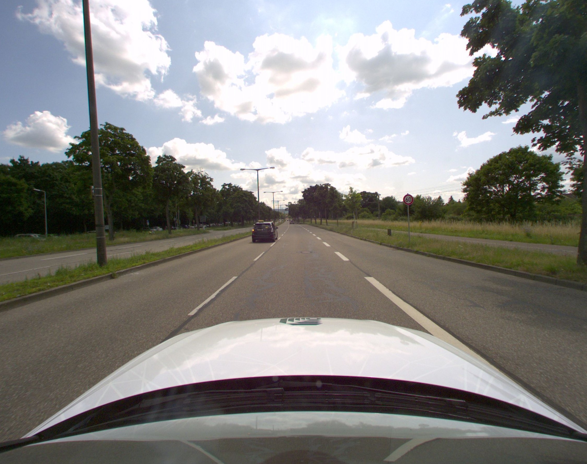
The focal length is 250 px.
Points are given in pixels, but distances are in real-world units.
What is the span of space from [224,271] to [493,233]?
1705 centimetres

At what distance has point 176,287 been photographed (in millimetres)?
6191

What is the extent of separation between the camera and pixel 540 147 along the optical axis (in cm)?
812

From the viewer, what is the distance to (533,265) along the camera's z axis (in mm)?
7333

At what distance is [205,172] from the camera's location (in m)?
47.1

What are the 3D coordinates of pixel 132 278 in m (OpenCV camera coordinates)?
(-4.57, 1.30, 7.29)

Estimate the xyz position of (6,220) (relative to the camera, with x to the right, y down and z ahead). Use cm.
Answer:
(-3644, -142, 3253)

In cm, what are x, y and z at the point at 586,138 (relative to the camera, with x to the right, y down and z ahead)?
(788, -246, 657)

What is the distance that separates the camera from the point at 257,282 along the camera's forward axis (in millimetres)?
6622

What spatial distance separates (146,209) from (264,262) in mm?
65805

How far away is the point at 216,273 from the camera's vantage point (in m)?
7.85

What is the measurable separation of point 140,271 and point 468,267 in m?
10.8

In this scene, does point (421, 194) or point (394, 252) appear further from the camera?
point (421, 194)

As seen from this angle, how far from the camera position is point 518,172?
31.9 m

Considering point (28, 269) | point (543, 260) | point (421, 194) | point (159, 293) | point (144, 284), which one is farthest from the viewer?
point (421, 194)

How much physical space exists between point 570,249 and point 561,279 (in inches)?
241

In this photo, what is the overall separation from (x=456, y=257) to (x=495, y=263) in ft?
5.00

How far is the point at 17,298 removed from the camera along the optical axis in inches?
195

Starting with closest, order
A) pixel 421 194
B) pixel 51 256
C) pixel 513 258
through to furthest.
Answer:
pixel 513 258 < pixel 51 256 < pixel 421 194

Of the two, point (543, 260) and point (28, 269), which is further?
point (28, 269)

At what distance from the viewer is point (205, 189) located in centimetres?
4721

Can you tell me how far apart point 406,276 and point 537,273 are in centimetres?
344
